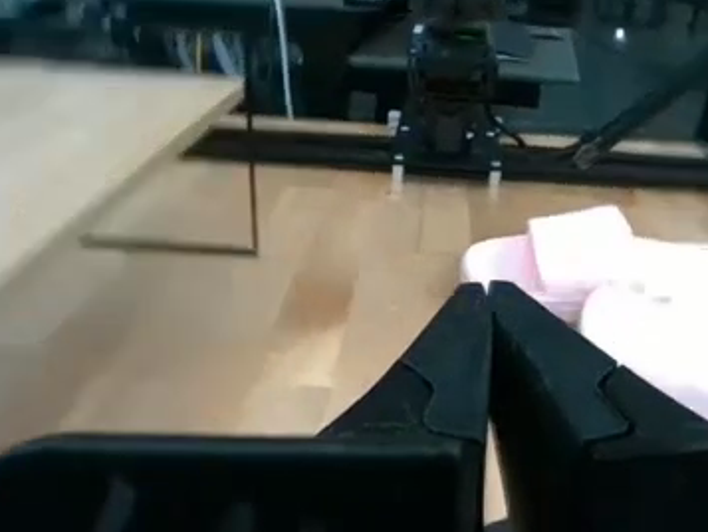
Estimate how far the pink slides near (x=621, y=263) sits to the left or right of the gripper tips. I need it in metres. right 0.130
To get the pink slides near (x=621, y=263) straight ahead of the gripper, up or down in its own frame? down
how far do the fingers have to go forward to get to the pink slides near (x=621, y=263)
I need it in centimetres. 33.0
